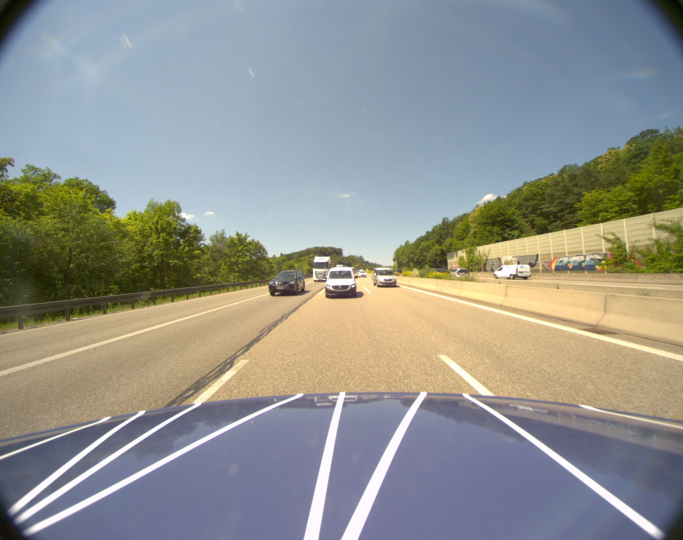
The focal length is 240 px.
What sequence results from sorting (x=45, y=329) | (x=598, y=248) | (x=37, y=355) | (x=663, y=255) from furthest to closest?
(x=598, y=248)
(x=663, y=255)
(x=45, y=329)
(x=37, y=355)

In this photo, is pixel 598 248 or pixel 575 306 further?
pixel 598 248

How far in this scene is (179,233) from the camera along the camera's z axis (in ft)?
91.0

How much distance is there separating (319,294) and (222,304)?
6.24 metres

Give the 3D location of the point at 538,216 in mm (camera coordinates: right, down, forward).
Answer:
(45977, -13255, 56416)

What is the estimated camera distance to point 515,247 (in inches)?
1455

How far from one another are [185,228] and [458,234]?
55617mm

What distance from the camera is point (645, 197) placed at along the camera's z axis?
28.7 metres

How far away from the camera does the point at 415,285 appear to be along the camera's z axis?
69.6ft

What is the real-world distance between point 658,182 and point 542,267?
50.7 feet

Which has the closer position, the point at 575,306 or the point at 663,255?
the point at 575,306

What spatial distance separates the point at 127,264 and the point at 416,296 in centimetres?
2313

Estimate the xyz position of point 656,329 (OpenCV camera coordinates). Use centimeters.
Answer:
(619, 111, 473)

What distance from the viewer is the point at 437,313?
8966mm

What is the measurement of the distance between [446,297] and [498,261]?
114 ft

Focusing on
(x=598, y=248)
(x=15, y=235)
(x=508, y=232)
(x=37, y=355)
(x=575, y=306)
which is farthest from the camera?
(x=508, y=232)

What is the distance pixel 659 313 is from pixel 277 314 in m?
10.1

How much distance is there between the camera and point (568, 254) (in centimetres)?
2814

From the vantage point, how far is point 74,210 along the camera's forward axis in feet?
48.7

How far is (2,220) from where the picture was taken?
12.9 m

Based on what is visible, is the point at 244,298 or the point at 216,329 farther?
the point at 244,298

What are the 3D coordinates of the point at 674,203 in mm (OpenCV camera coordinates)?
(35515, -7412, 25686)

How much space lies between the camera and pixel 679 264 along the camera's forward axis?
18.6 metres
